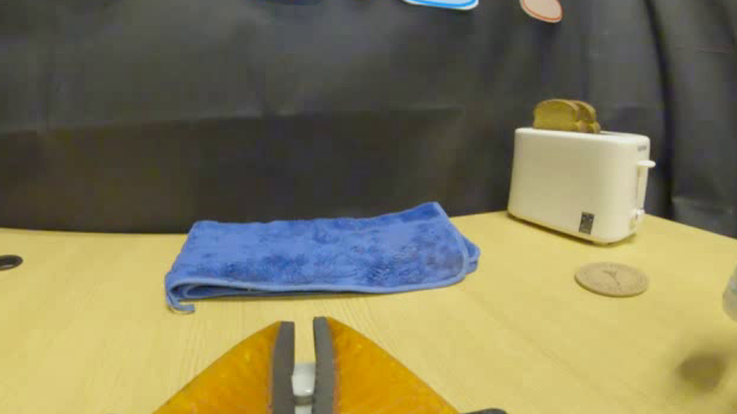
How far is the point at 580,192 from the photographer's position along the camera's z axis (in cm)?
52.4

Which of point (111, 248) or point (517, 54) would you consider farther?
point (517, 54)

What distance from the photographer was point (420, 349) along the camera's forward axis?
307 mm

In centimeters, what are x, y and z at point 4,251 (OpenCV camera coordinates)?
(-52.4, 10.3, 36.6)

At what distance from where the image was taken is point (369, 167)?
1.918 ft

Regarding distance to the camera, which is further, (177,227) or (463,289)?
(177,227)

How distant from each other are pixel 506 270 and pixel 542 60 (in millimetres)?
482

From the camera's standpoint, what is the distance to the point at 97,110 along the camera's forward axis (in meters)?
0.424

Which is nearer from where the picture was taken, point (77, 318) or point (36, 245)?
point (77, 318)

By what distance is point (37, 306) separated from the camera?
0.905 ft

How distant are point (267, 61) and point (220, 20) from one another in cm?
9.9

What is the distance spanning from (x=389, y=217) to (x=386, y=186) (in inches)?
2.76

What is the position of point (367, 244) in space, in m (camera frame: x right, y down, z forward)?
(-0.001, 0.053, 0.467)

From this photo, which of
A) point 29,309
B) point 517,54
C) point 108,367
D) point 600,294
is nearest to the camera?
point 108,367

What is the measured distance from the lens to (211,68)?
46.6 cm

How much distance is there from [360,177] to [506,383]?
16.16 inches

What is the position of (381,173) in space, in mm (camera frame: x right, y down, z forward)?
(21, -60, 594)

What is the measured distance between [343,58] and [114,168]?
39.3 cm

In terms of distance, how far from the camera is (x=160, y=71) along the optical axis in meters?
0.442

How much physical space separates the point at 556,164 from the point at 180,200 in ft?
1.934

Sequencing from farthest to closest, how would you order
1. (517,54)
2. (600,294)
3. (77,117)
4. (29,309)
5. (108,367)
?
(517,54)
(77,117)
(600,294)
(29,309)
(108,367)

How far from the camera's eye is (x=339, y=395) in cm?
8.6

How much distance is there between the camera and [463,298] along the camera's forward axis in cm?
39.7
